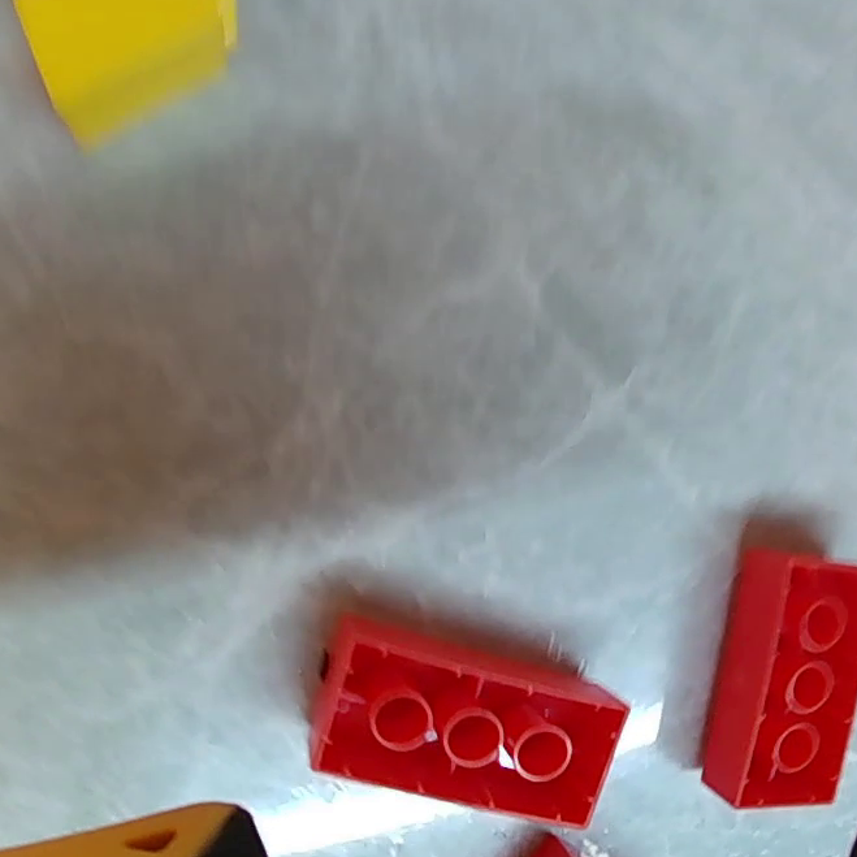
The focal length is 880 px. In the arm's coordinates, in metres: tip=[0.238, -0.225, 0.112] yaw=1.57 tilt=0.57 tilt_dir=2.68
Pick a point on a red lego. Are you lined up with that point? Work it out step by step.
Red lego: at (804, 614)
Spot straight below the gripper: (376, 647)
Error right in the image ~ 0.100 m
Error up in the image ~ 0.001 m
Image right, in the arm's axes = (cos(yaw), sin(yaw)) = (cos(1.57), sin(1.57)) = (0.001, 1.000)
Image up, in the arm's axes = (-sin(yaw), cos(yaw)) = (-1.000, 0.001)
Move = error right * image right + error up * image up = 0.100 * (0.001, 1.000) + 0.001 * (-1.000, 0.001) = (-0.001, 0.100) m
Target = tip + move = (0.238, -0.225) + (-0.001, 0.100) = (0.237, -0.125) m
Length of the move = sqrt((-0.001)**2 + 0.100**2) = 0.100 m
Lined up (within 0.02 m)? 0.100 >= 0.02, so no
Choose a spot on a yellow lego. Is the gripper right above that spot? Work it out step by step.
Yellow lego: at (128, 26)
Spot straight below the gripper: (376, 647)
Error right in the image ~ -0.055 m
Error up in the image ~ 0.124 m
Image right, in the arm's axes = (cos(yaw), sin(yaw)) = (cos(1.57), sin(1.57)) = (0.001, 1.000)
Image up, in the arm's axes = (-sin(yaw), cos(yaw)) = (-1.000, 0.001)
Move = error right * image right + error up * image up = -0.055 * (0.001, 1.000) + 0.124 * (-1.000, 0.001) = (-0.124, -0.055) m
Target = tip + move = (0.238, -0.225) + (-0.124, -0.055) = (0.114, -0.280) m
Length of the move = sqrt((-0.124)**2 + (-0.055)**2) = 0.136 m
Lined up (within 0.02 m)? 0.136 >= 0.02, so no
